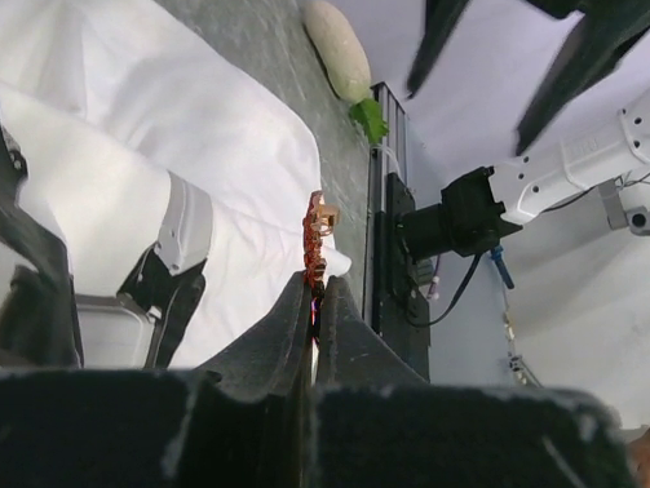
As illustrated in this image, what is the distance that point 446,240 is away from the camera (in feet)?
1.987

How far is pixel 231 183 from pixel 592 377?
174.4cm

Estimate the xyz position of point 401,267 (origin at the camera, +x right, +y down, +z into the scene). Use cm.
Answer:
(9.2, 2.8, 60.8)

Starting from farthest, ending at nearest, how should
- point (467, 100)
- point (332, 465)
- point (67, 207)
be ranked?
point (467, 100) > point (67, 207) > point (332, 465)

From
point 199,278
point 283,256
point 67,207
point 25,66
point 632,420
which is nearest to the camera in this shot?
point 67,207

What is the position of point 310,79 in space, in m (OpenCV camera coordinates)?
(-0.016, -0.192, 0.583)

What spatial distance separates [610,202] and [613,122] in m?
0.552

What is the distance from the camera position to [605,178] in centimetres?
49.3

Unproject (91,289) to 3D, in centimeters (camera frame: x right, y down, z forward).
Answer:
(-11.5, 2.3, 25.4)

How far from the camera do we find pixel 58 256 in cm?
20.5

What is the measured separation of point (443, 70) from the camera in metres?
0.788

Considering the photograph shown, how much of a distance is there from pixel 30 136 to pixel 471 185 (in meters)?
0.461

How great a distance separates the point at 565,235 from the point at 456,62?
644 millimetres

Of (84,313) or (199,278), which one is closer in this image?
(84,313)

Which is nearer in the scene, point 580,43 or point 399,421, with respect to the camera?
point 399,421

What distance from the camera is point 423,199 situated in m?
0.801

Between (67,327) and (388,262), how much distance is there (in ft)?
1.421

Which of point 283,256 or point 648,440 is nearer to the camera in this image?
point 283,256

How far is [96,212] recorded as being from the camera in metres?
0.250

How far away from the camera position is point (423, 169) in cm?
85.0

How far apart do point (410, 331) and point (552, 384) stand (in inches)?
56.53

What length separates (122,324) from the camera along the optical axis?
274 millimetres

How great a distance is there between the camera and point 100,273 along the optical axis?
0.257 m
